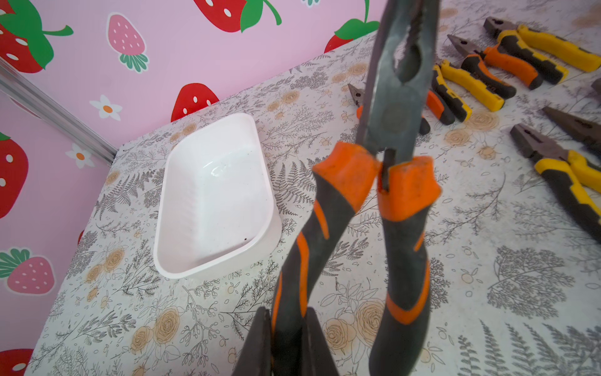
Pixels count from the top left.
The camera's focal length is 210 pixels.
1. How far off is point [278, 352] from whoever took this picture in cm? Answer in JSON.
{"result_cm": 6.7}
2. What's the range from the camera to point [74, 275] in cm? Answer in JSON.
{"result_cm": 37.2}
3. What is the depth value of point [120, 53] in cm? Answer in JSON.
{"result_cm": 44.7}
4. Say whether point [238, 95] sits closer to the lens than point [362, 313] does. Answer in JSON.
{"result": false}
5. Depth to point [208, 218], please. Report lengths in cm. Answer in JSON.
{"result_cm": 33.2}
